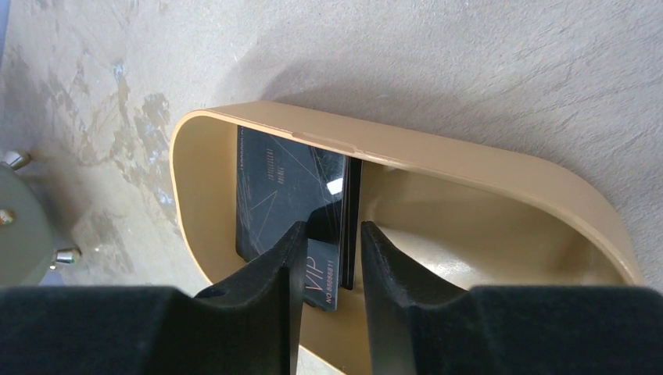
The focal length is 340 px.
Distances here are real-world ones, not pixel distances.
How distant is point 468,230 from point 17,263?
0.53m

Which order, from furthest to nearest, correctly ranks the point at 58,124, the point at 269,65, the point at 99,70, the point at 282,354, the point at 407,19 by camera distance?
1. the point at 58,124
2. the point at 99,70
3. the point at 269,65
4. the point at 407,19
5. the point at 282,354

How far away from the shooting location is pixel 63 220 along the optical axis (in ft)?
1.58

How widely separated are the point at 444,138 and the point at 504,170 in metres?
0.03

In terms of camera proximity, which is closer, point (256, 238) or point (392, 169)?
point (392, 169)

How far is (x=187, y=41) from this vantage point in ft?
0.65

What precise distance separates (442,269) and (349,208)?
49 mm

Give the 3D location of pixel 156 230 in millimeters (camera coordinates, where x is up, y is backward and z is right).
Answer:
(-34, -309, -166)

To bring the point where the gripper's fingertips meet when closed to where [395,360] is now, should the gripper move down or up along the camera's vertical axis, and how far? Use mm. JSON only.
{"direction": "down", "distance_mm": 18}

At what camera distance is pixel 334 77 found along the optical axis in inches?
5.88

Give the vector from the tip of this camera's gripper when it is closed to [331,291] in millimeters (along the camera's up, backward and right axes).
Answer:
(-29, -4, -1)

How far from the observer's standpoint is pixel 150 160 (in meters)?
0.27

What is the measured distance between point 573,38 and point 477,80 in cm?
2.9

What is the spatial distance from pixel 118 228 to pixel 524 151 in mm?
395

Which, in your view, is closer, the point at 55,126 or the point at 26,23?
the point at 26,23

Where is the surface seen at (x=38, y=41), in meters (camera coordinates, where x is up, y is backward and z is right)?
(0.146, -0.323, -0.288)

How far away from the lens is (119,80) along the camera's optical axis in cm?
25.8

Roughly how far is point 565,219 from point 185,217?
0.17 m

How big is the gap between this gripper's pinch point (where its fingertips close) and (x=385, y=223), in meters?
0.02

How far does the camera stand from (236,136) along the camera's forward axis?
177 mm

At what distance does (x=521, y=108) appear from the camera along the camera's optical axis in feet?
0.37

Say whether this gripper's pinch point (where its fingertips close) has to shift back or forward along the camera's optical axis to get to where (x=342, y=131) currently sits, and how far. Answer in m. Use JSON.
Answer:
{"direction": "back", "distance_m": 0.031}

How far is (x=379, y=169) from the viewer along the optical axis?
14.8 centimetres

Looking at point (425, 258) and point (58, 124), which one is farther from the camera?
point (58, 124)

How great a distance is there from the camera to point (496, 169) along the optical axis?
0.307ft

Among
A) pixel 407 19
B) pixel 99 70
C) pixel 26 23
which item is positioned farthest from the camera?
pixel 26 23

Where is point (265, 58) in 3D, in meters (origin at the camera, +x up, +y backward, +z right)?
(0.067, -0.168, -0.036)
